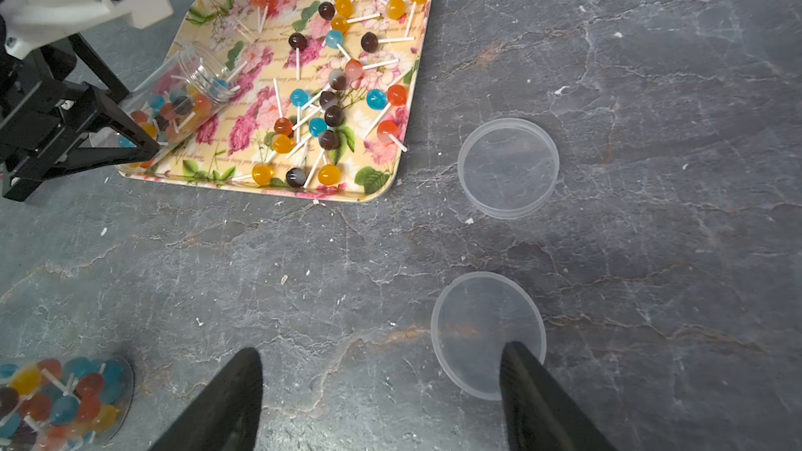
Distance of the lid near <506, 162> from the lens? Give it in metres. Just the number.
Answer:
0.205
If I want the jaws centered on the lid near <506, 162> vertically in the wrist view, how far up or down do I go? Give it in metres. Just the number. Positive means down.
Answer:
-0.004
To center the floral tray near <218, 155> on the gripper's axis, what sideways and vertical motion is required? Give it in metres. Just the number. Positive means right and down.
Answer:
-0.144, 0.033
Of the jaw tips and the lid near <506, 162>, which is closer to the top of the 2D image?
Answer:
the lid near <506, 162>
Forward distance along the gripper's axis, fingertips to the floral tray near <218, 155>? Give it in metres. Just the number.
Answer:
0.220
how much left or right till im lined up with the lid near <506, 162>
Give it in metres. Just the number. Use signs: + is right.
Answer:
0.075
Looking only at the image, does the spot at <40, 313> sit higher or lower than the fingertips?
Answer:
higher
